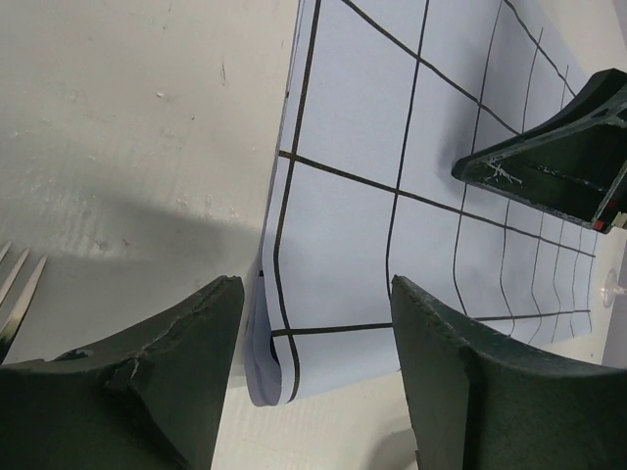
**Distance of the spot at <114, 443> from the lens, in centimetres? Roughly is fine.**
6 centimetres

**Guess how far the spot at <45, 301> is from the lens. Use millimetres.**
122 millimetres

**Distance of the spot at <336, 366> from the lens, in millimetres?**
194 millimetres

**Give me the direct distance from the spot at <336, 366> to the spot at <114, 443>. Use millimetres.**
142 millimetres

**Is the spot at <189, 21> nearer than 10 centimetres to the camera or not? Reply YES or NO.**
NO

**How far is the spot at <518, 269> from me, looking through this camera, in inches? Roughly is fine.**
15 inches

